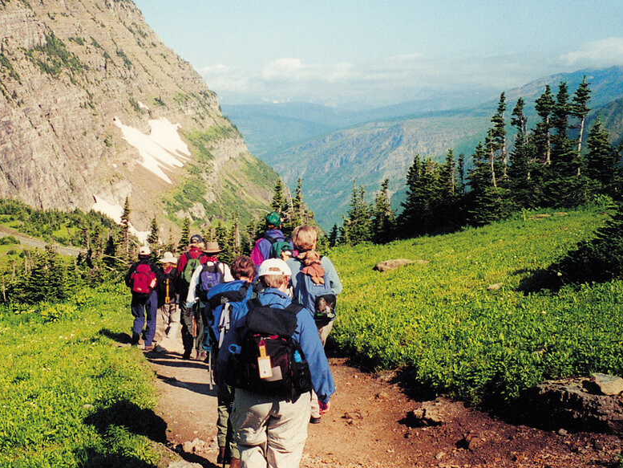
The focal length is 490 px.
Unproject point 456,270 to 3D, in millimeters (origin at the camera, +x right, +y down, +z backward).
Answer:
(5643, 1443, -19749)

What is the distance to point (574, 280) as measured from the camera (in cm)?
1465

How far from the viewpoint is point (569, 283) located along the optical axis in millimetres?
14476

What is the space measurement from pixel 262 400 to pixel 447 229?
41037 millimetres

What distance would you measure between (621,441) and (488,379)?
2471 millimetres

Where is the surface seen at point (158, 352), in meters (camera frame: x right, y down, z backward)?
(-4.72, 3.62, -14.89)

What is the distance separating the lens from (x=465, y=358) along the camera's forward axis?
418 inches

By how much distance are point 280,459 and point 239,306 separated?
83.6 inches

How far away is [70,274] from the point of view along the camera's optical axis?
164ft

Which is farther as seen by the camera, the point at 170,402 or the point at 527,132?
the point at 527,132

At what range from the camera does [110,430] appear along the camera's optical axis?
851 cm

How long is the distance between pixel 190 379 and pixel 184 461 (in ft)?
14.6

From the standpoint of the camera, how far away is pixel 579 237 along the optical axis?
2281 cm

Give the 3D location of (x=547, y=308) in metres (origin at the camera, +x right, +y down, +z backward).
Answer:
(5.76, 1.83, -12.55)

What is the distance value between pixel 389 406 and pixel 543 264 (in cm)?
1034

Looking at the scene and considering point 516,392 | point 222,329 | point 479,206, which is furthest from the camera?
point 479,206

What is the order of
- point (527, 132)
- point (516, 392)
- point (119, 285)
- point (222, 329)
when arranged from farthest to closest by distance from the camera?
point (527, 132)
point (119, 285)
point (516, 392)
point (222, 329)

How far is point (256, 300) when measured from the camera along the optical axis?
6.31m

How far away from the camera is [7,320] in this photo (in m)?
19.2

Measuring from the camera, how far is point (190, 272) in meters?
12.4

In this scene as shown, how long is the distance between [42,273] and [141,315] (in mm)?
28961

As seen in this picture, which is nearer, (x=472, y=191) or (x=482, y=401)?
(x=482, y=401)

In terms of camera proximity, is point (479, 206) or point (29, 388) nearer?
point (29, 388)
